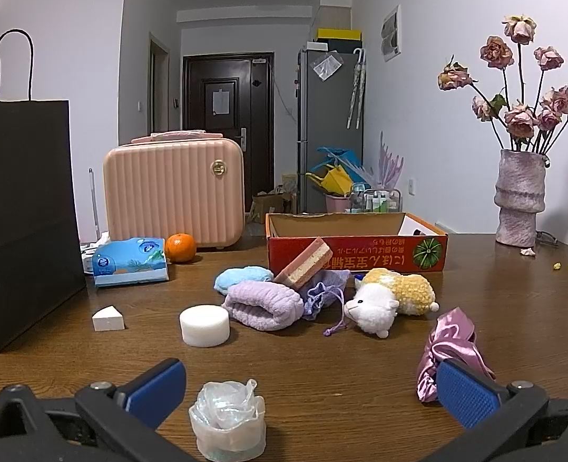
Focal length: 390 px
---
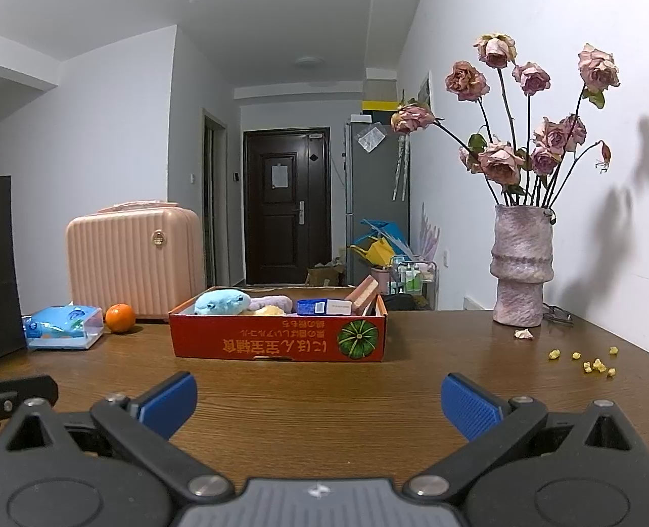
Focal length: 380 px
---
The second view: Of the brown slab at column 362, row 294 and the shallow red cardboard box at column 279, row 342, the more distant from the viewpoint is the brown slab.
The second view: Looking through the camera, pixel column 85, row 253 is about 27.7in away.
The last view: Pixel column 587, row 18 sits 21.6in from the camera.
